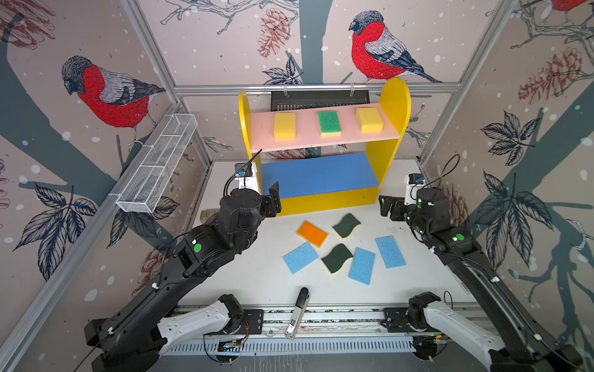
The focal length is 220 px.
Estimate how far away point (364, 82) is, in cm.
96.4
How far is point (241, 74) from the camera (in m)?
0.931
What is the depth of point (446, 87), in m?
0.938
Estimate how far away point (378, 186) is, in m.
0.958
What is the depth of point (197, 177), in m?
1.189
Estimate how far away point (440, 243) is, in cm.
50.4
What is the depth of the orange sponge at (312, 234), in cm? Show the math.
Opposite edges: (299, 227), (325, 242)
Physical span: about 12.3 cm
Apparent span = sqrt((325 - 299)^2 + (242 - 227)^2) = 30 px
Depth = focal length * physical span / apparent span = 220 * 12.3 / 30 = 90.2 cm
